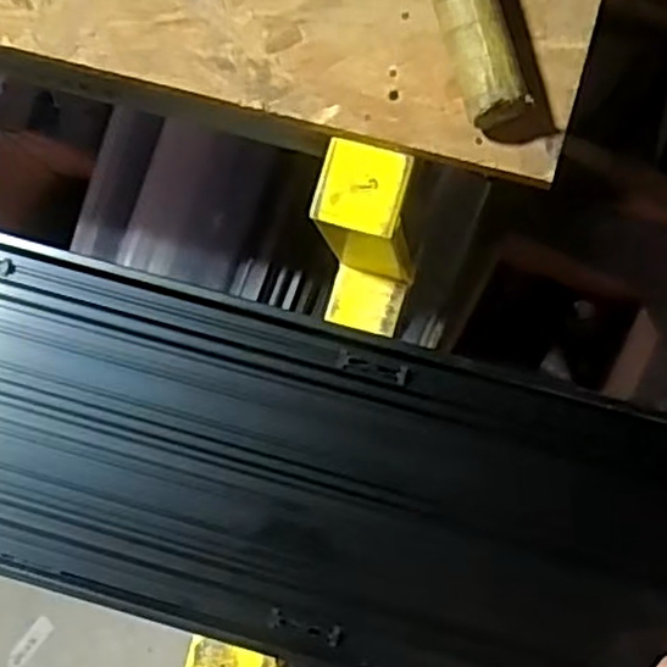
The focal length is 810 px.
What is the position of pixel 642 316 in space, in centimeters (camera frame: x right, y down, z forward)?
(40.7, -2.2, 105.3)

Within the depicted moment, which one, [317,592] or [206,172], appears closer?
[317,592]

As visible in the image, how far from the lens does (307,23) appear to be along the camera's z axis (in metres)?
0.422

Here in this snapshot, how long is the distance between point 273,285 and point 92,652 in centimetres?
79.6

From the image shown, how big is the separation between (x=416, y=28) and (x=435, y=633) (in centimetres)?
29.1

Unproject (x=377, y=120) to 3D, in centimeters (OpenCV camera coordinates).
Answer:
(2.2, -10.3, 40.8)

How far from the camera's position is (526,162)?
392mm

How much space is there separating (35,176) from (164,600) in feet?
2.695

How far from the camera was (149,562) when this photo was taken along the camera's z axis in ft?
1.240

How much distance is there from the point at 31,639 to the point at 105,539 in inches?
42.05

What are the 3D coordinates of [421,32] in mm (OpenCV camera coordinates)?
(44, -147, 412)

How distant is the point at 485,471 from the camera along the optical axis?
0.371 m

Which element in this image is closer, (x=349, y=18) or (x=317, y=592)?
(x=317, y=592)

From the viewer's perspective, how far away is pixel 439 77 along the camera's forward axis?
40.5 centimetres

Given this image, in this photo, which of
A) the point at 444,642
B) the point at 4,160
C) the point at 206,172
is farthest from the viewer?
the point at 4,160

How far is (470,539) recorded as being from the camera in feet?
1.211

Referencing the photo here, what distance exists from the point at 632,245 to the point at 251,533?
111.5 centimetres

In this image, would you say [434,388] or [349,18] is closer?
[434,388]

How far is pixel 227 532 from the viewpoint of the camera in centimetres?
37.7

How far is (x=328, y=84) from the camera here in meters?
0.414

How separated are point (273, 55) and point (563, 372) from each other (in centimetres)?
81.2

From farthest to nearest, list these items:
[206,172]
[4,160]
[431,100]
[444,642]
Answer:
[4,160] → [206,172] → [431,100] → [444,642]

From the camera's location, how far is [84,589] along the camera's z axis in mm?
371
